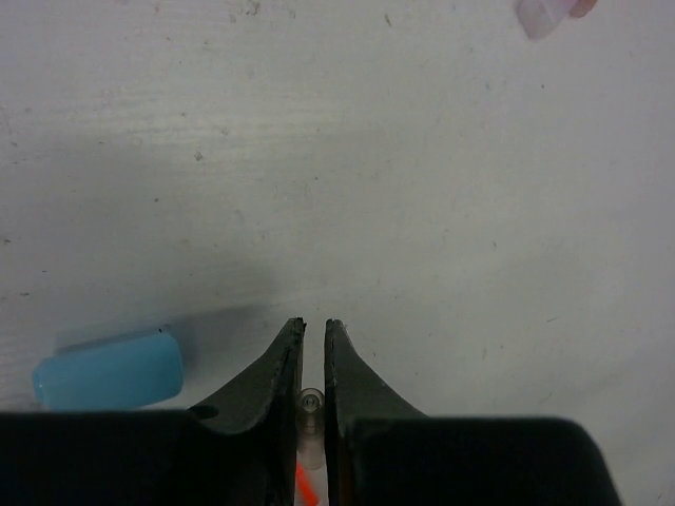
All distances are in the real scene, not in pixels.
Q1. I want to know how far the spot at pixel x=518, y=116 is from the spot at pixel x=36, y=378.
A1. About 24.2 centimeters apart.

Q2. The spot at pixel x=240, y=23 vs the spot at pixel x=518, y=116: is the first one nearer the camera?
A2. Yes.

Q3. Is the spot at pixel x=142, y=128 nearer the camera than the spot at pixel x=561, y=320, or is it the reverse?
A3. Looks like the spot at pixel x=142, y=128.

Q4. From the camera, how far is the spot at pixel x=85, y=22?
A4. Looks like 12.4 centimeters.

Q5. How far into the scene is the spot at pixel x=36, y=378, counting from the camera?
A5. It's about 12.5 centimeters away.

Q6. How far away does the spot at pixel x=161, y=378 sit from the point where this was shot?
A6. It's 14.0 centimeters away.

